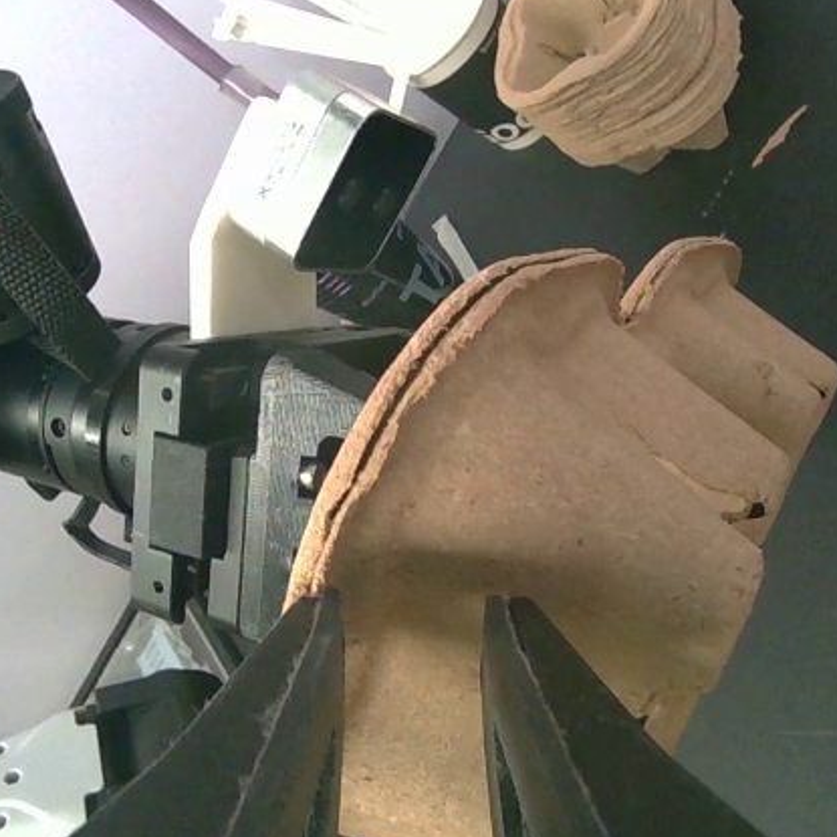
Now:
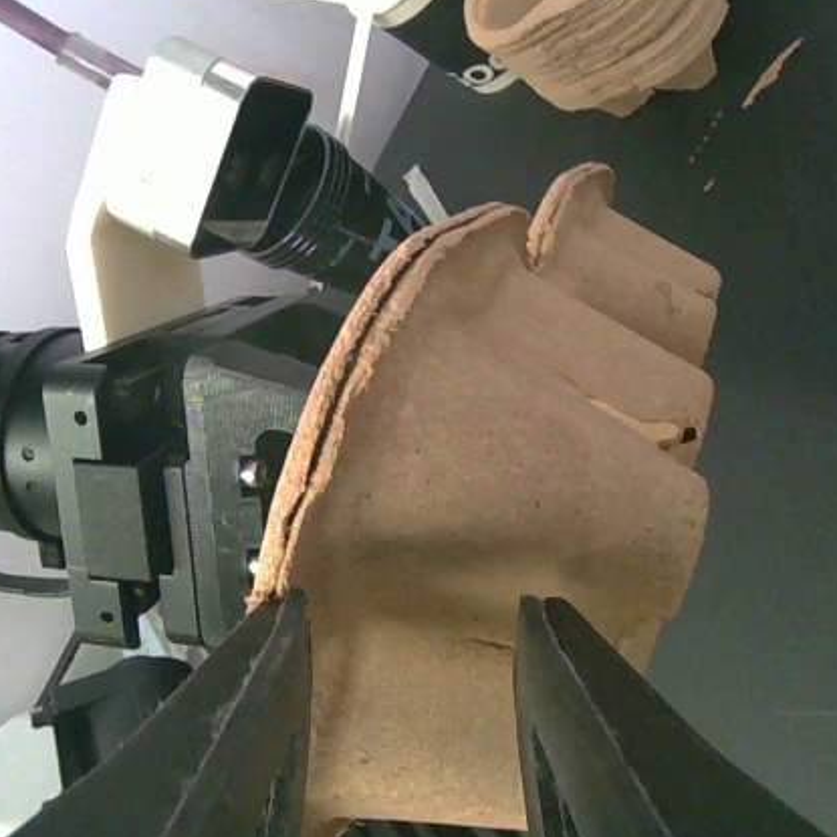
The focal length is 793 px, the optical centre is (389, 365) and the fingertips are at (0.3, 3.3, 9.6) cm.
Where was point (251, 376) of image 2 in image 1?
[324, 382]
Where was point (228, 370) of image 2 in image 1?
[305, 373]
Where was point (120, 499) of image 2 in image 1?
[187, 475]
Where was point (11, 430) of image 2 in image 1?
[116, 406]
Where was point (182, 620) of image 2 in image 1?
[224, 605]
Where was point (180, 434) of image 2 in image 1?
[253, 428]
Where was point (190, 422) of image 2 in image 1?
[262, 416]
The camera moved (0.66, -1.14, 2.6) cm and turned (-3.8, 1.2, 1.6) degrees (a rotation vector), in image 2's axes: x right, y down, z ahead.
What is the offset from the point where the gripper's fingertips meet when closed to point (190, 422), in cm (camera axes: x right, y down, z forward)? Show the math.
Match in image 1: (262, 416)
Lens distortion: small
Corrected for the turn = (262, 416) rotated by (3.8, -1.2, -1.6) degrees = (246, 367)
Disparity in x = 246 − 190 = 56 px
Pixels from centre = 246 − 389 = -143 px
Depth = (focal length × move right − pixels from centre × move ahead) / disparity = (793 × 0.66 − (-143) × 2.6) / 56 = (523.38 − (-371.8)) / 56 = 895.18 / 56 = 16.0 cm
Right of the camera = (x − centre x) × depth / focal length = (190 − 389) × 16.0 / 793 = -4.0 cm
Down from the camera = (y − centre y) × depth / focal length = (422 − 365) × 16.0 / 793 = 1.2 cm
Offset = (right, down, depth) − fingertips = (-4.0, 1.2, 16.0) − (0.3, 3.3, 9.6) = (-4.3, -2.1, 6.4) cm
Is that point where the fingertips would close? no
